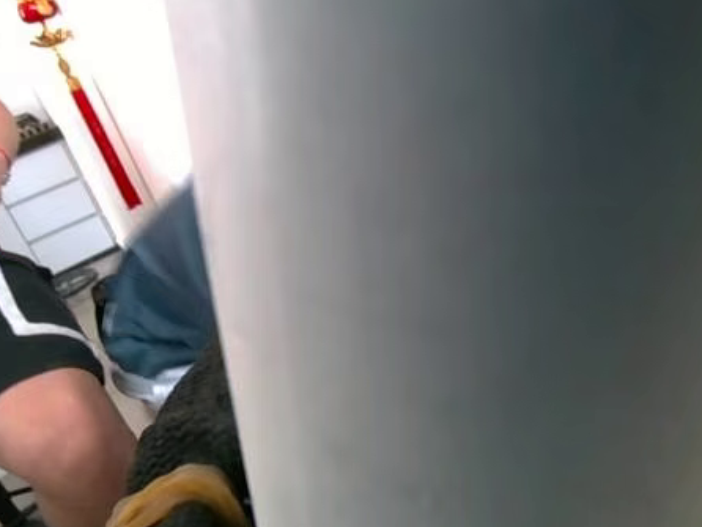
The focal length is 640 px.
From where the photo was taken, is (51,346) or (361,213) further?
(51,346)

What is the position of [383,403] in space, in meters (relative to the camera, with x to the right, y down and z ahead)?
(0.003, 0.012, 0.055)

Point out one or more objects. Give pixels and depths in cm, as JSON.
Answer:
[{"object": "leg", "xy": [528, 233], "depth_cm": 5.0}]

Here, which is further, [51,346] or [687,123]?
[51,346]

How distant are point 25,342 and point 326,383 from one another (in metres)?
0.775

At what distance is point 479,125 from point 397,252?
1.2 cm

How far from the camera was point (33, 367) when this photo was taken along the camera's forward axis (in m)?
0.710

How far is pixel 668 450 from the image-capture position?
0.054 metres

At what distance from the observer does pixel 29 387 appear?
0.689m

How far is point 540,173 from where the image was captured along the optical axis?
47 millimetres

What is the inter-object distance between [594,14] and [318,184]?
0.024 m

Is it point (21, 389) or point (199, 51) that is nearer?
point (199, 51)

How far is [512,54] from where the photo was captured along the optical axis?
0.047m

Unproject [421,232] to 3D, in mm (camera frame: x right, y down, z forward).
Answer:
(6, -3, 52)

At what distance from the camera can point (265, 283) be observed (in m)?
0.057

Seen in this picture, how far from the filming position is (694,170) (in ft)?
0.150

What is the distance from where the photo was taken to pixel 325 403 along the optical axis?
0.056 metres
